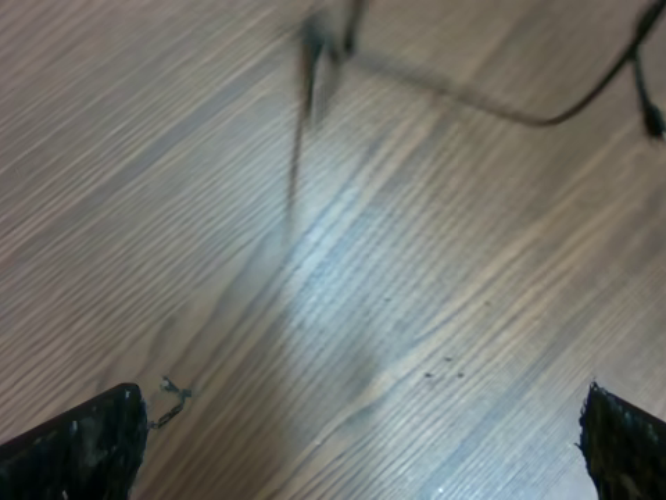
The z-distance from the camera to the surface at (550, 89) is 33.6 cm.
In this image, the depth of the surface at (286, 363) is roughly 29.5 cm.
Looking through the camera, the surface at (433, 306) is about 30.8 cm away.
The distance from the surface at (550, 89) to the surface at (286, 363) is 28.3 cm.
